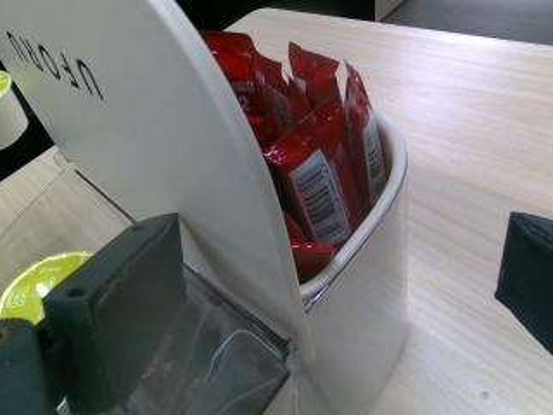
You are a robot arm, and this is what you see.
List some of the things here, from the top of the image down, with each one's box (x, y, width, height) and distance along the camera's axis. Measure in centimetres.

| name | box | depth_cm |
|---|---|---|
| red snack packet | [200, 31, 90, 116] | 14.9 |
| red snack packet | [289, 42, 51, 67] | 12.0 |
| red snack packet | [344, 62, 43, 151] | 10.9 |
| red snack packet | [264, 100, 99, 147] | 10.2 |
| red snack packet | [290, 239, 45, 45] | 9.6 |

